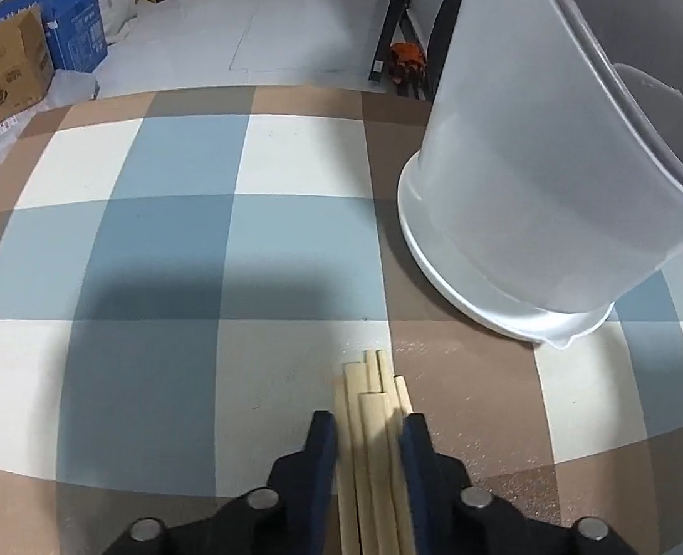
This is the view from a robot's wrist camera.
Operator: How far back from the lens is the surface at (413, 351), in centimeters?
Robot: 14.2
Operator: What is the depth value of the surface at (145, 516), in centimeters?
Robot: 9.8
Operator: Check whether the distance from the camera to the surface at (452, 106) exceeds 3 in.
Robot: yes
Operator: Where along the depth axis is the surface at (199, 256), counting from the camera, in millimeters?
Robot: 150
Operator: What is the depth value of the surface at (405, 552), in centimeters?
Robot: 9.5
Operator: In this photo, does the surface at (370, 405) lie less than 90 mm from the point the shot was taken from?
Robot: no
